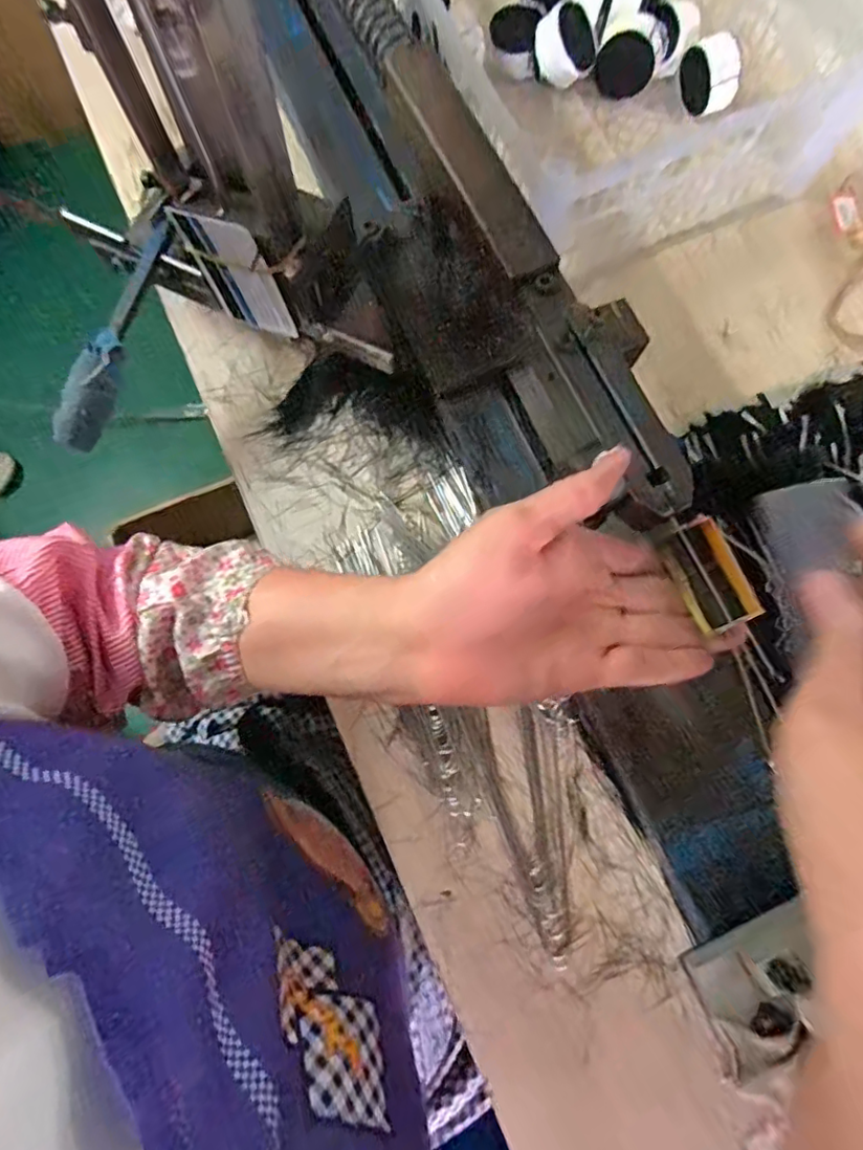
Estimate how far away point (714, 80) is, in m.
0.462
